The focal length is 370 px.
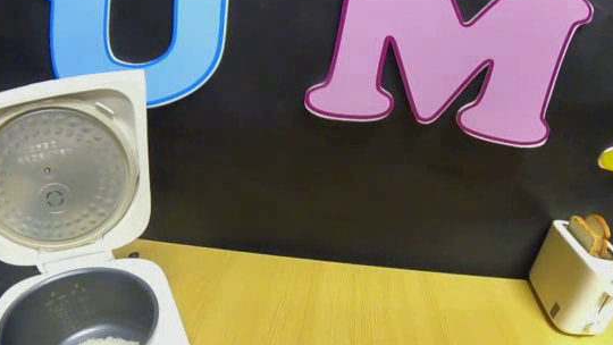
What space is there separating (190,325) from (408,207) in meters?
0.420

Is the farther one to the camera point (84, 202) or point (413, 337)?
point (413, 337)

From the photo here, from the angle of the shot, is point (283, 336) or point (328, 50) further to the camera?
point (283, 336)

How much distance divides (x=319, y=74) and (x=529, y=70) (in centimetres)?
28.1

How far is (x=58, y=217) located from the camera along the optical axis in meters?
0.369

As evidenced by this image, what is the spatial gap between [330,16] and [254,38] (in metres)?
0.100

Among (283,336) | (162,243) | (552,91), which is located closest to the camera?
(552,91)

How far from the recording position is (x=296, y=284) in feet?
2.096

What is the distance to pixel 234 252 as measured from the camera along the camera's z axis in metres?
0.729

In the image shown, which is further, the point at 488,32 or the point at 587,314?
the point at 587,314

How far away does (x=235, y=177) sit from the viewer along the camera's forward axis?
0.581m

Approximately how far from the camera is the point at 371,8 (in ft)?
1.340

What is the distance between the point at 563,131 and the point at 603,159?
0.365ft

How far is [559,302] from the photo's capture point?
522mm

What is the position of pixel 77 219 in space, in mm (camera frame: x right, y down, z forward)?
(-283, 46, 384)

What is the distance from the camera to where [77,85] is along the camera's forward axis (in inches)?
12.38

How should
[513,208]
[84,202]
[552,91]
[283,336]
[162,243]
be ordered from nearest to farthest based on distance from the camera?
1. [84,202]
2. [552,91]
3. [283,336]
4. [513,208]
5. [162,243]

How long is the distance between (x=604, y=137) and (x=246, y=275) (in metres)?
0.693

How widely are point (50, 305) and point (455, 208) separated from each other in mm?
637

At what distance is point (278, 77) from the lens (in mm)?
478

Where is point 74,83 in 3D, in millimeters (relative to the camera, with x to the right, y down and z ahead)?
(-238, -120, 314)

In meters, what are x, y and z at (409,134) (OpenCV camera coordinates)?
(0.144, -0.066, 0.507)

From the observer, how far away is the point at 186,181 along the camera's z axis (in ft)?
1.942
